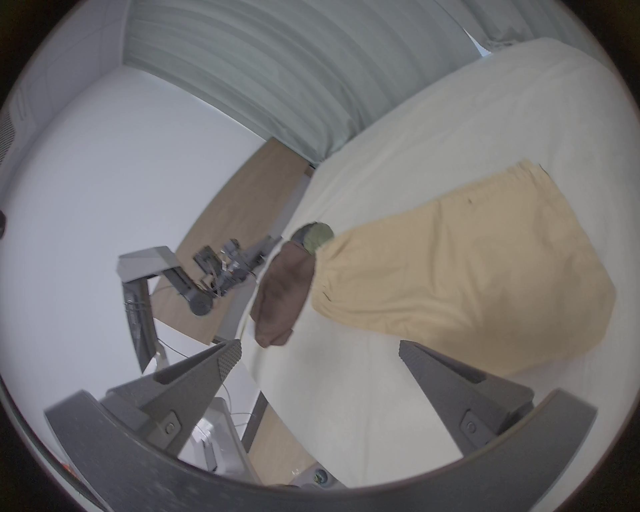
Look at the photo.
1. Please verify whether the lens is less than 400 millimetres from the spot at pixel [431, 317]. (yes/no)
yes
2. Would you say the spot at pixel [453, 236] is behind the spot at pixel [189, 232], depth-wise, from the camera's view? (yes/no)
no
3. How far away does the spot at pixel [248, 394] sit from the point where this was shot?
The depth is 890 millimetres.
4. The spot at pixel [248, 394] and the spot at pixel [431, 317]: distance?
Around 1232 millimetres, point to point.
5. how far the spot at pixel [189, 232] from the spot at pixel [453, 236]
Around 1112 millimetres.
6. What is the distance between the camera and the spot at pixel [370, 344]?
255 millimetres.
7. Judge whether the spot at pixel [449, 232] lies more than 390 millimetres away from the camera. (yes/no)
no
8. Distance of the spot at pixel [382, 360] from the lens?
Looks like 223 millimetres.
